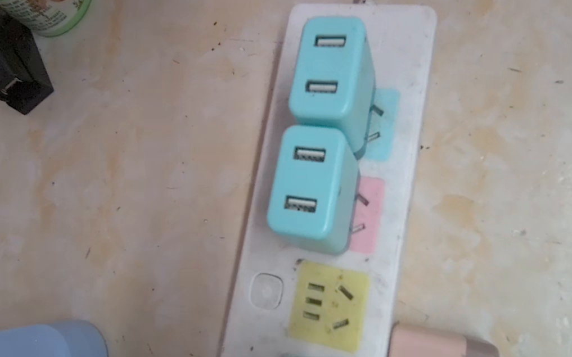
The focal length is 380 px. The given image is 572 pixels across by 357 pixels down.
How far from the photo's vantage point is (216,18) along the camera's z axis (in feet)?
0.885

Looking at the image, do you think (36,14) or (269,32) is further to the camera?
(36,14)

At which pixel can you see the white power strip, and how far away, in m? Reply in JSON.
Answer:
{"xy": [404, 66], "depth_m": 0.188}

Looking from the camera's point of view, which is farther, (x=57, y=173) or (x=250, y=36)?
(x=57, y=173)

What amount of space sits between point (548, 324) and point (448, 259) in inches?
2.07

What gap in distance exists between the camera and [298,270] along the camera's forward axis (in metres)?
0.178

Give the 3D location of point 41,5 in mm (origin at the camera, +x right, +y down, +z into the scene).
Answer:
(-164, -107, 286)

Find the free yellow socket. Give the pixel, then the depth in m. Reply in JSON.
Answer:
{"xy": [329, 306], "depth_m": 0.170}

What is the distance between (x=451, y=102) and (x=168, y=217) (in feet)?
0.588

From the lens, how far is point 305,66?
152 millimetres

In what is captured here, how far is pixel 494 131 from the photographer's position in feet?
0.640

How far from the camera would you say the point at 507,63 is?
20.2cm

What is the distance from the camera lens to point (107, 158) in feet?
0.888

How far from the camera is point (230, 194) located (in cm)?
23.4

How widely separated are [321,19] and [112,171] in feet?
0.585

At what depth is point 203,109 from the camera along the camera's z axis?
0.256 metres

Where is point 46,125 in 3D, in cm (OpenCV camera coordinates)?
(-17.2, -3.4, 29.5)

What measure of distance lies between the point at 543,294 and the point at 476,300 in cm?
3.0
